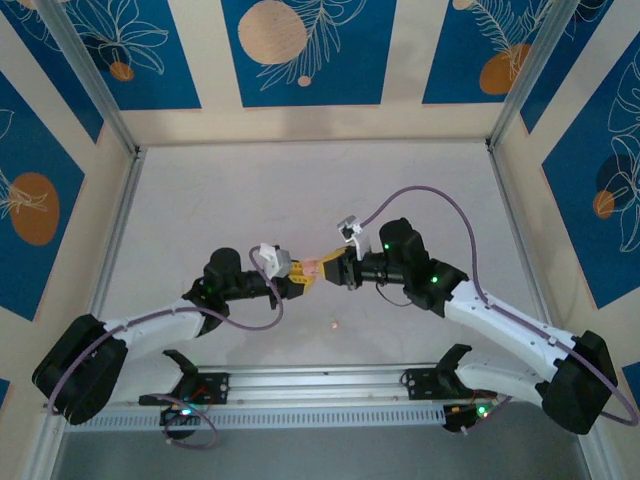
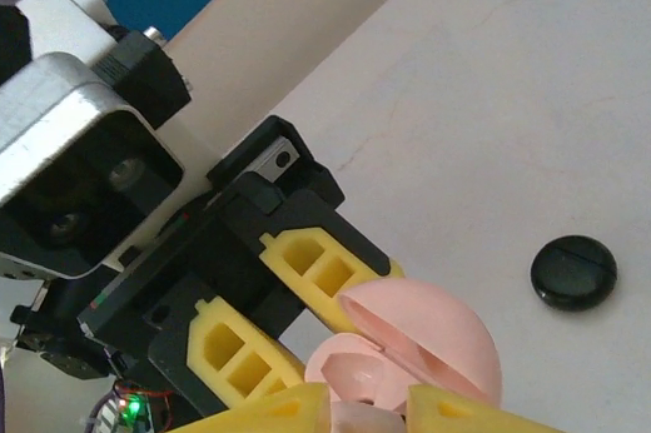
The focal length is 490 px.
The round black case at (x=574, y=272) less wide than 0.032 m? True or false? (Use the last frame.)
false
